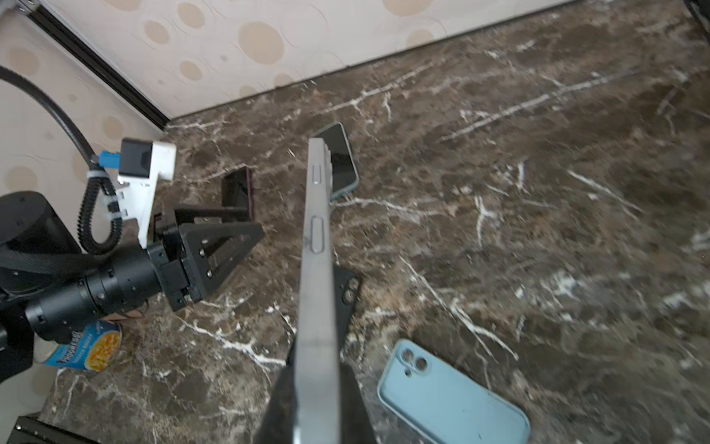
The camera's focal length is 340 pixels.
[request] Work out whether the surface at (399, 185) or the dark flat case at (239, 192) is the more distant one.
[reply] It would be the dark flat case at (239, 192).
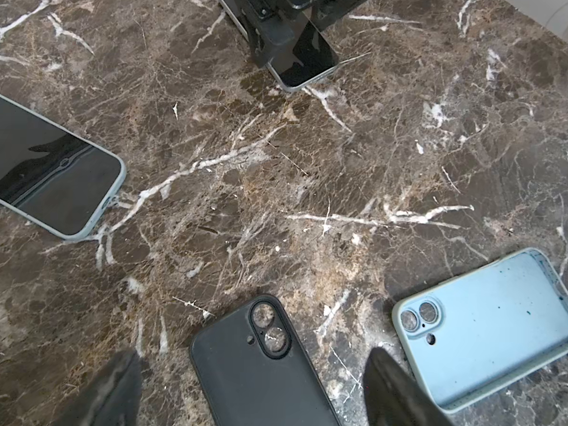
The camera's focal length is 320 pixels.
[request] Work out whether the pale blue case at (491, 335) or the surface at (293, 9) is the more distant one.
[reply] It would be the pale blue case at (491, 335).
